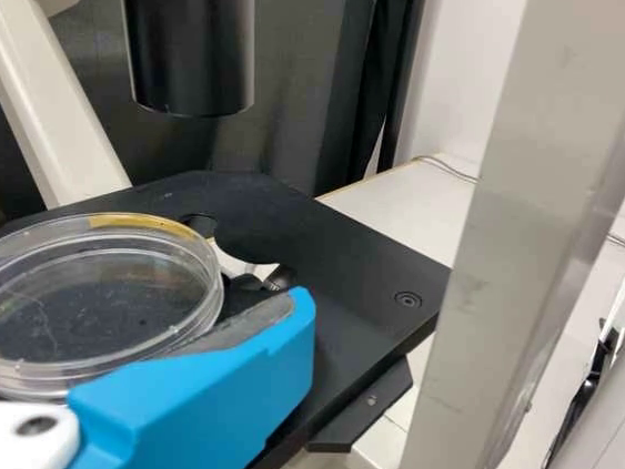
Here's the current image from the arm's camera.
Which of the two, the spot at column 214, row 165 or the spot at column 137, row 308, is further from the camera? spot at column 214, row 165
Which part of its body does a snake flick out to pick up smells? A snake flicks out its tongue to pick up smells.
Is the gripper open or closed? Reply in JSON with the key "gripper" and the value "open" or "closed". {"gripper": "closed"}
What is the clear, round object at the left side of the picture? A petri dish with a lid
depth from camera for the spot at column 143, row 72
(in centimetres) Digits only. 17.1
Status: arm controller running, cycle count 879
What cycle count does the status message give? The cycle count is 879.
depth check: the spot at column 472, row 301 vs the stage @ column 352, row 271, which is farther stage @ column 352, row 271
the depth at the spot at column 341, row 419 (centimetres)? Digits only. 17.4
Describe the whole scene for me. A blue gripper finger with a grey pad is against a clear petri dish at the left, above a flat black plate with a cutout in it. A thick black cylinder hangs down over the plate from the top of the picture. A pale grey upright post stands on the right, with a white surface and a thin cable behind it.
